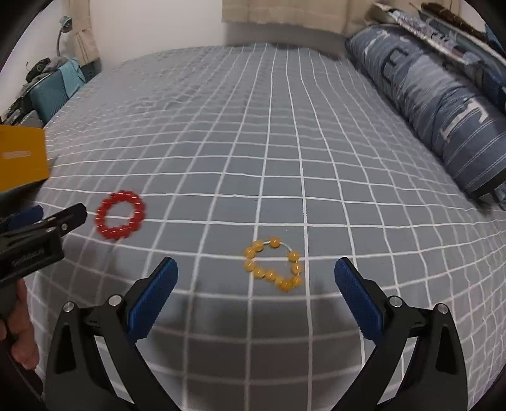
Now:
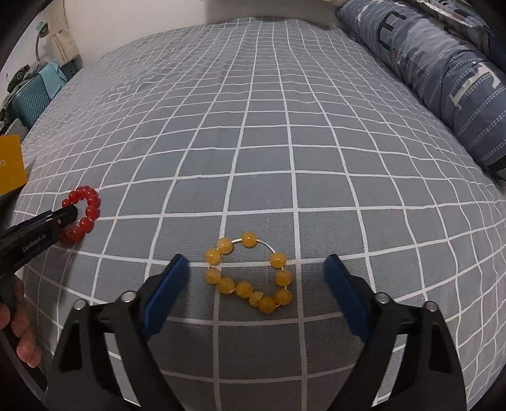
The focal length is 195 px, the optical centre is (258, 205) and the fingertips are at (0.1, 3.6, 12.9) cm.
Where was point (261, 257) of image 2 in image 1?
[282, 254]
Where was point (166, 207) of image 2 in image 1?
[211, 216]
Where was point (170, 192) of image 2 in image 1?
[213, 206]
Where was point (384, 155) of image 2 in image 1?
[373, 187]
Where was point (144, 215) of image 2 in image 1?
[191, 221]
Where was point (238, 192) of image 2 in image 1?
[265, 210]
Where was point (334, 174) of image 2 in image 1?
[333, 201]
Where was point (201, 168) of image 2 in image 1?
[236, 189]
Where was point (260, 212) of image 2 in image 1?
[281, 224]
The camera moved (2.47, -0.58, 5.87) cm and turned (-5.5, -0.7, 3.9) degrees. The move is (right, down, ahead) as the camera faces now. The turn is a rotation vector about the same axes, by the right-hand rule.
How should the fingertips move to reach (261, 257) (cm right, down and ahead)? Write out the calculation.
Match in image 1: (282, 254)
Lens distortion: small
Corrected for the turn = (282, 254) rotated by (5.5, 0.7, -3.9) degrees = (287, 233)
Parallax in x = 287 - 261 = 26 px
Pixels from centre = 287 - 258 = 29 px
Depth = (focal length * move right - pixels from centre * move ahead) / parallax = (195 * 2.47 - 29 * 5.87) / 26 = (481.65 - 170.23) / 26 = 311.42 / 26 = 12.0 cm
Right of the camera = (x - centre x) * depth / focal length = (261 - 258) * 12.0 / 195 = 0.2 cm
Down from the camera = (y - centre y) * depth / focal length = (257 - 205) * 12.0 / 195 = 3.2 cm
Offset = (right, down, depth) - fingertips = (0.2, 3.2, 12.0) - (0.1, 3.6, 12.9) = (0.1, -0.4, -0.9) cm
If I closed now, would that point be between the fingertips? yes
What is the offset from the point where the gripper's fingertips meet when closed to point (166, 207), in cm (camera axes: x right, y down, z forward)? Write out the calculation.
Match in image 1: (211, 216)
Lens distortion: too large to triangulate
Depth ~ 14.0 cm
Right of the camera ~ -7.1 cm
Down from the camera ~ 0.1 cm
Offset = (right, down, depth) - fingertips = (-7.1, 0.1, 14.0) - (0.1, 3.6, 12.9) = (-7.2, -3.5, 1.1) cm
If I closed now, would that point be between the fingertips? no
